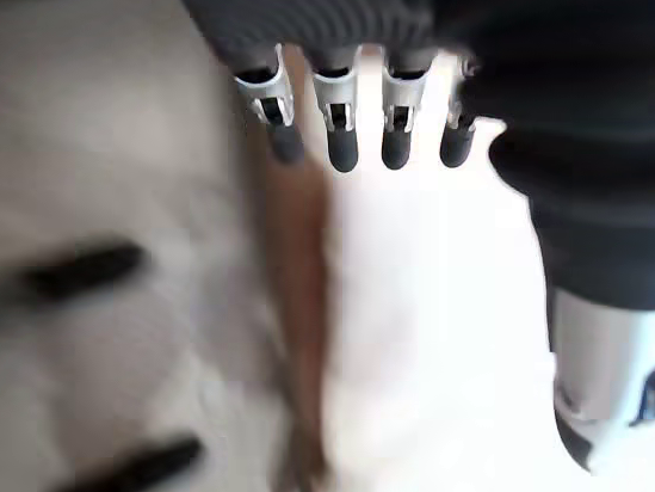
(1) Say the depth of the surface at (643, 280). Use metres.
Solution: It's about 0.107 metres away.
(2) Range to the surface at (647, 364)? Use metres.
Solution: The surface at (647, 364) sits about 0.128 metres away.
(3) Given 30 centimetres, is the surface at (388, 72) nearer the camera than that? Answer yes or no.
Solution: yes
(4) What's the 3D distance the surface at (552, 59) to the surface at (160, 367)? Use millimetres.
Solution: Roughly 658 millimetres.
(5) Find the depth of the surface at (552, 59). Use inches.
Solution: It's 3.1 inches away.
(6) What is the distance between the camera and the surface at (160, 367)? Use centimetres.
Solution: 60.7 centimetres or so.
